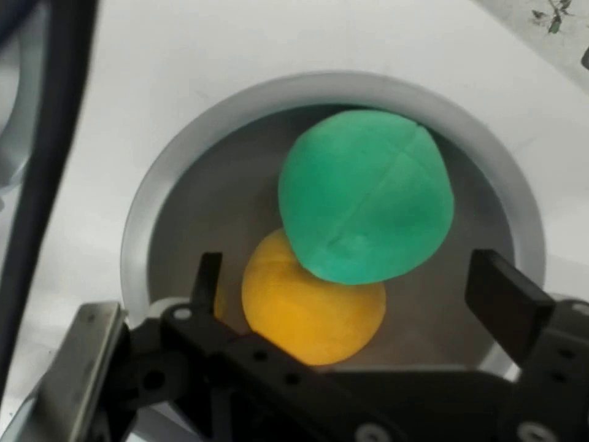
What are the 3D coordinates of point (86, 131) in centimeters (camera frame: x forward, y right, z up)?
(16.4, -7.8, 3.3)

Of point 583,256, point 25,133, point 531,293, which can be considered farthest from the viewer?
point 583,256

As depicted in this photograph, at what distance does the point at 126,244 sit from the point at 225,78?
0.08m

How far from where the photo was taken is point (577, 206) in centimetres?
17.4

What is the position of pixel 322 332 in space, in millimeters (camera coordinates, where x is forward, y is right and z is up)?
(172, 10, -42)

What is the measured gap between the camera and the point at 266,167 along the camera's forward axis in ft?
0.57

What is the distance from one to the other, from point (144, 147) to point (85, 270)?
5.8 centimetres

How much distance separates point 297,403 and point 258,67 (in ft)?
0.39

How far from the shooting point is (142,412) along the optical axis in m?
0.19

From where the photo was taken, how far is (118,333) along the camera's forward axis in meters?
0.10

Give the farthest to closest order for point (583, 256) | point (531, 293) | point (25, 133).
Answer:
point (583, 256) > point (25, 133) > point (531, 293)

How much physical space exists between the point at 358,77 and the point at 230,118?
0.05m

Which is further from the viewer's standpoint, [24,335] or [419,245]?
[24,335]

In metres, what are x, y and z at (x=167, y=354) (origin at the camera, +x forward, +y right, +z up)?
(0.110, -0.031, -0.033)

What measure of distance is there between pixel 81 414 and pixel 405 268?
0.11 meters

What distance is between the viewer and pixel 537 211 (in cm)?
17.4

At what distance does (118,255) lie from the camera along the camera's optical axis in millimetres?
179

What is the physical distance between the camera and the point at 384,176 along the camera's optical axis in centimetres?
14.2

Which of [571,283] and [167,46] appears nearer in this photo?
[167,46]

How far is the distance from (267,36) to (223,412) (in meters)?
0.12

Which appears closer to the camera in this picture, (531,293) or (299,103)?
(531,293)

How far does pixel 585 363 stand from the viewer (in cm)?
9.2

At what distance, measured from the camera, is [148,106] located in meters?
0.16
